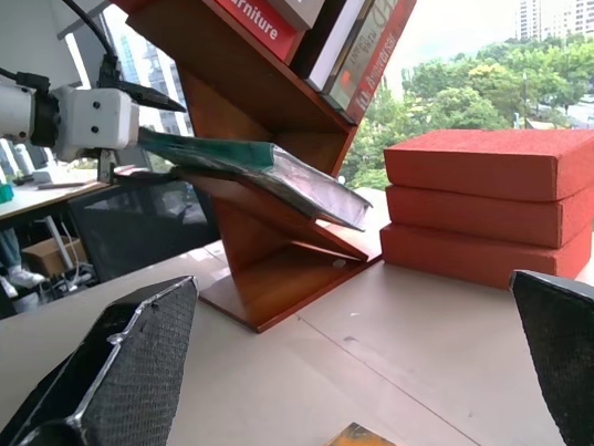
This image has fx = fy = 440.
- I'm trying to figure out if pixel (285, 445) or the teal book at (262, 168) is closer to the camera. Which? Use a full sentence.
- Of the two, pixel (285, 445) and the teal book at (262, 168), the one nearest the camera is pixel (285, 445).
- how far away is pixel (406, 270) from the camera in this shot
[cm] Tell me briefly.
- The camera is separated from pixel (406, 270) by 54.2 centimeters.
- Where along the depth axis is pixel (352, 209), counting from the camera (cm)? Tell me briefly.
- Pixel (352, 209) lies at roughly 45.6 centimeters from the camera.
- How far off is pixel (389, 335) from whoever took this picture (cm)? Tell me briefly.
- The distance between the lens and pixel (389, 335) is 42.3 centimeters.
- What depth does the camera see pixel (342, 122) at (cm)? Tell me briefly.
- Pixel (342, 122) lies at roughly 53.0 centimeters from the camera.
- What's the range from the camera to pixel (295, 327) (cm)? Tell me briefly.
- The camera is separated from pixel (295, 327) by 48.0 centimeters.
- what's the real distance pixel (295, 327) to pixel (389, 335)
[cm] Use a full sentence.
- The actual distance between pixel (295, 327) and pixel (389, 335) is close to 10.9 centimeters.
- Calculate the distance from pixel (120, 112) to the teal book at (262, 168). [cm] Use a full sentence.
- The estimated distance from the teal book at (262, 168) to pixel (120, 112) is 12.6 centimeters.
